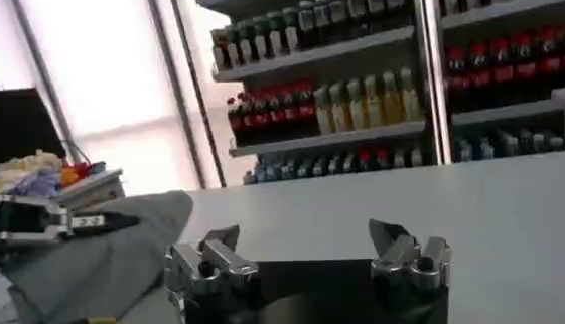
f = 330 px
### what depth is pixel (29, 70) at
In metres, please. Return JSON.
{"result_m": 2.776}

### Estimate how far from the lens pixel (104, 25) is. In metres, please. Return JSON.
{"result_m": 2.402}

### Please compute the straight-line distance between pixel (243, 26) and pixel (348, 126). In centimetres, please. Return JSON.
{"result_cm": 64.7}

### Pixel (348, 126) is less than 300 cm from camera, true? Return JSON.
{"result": true}

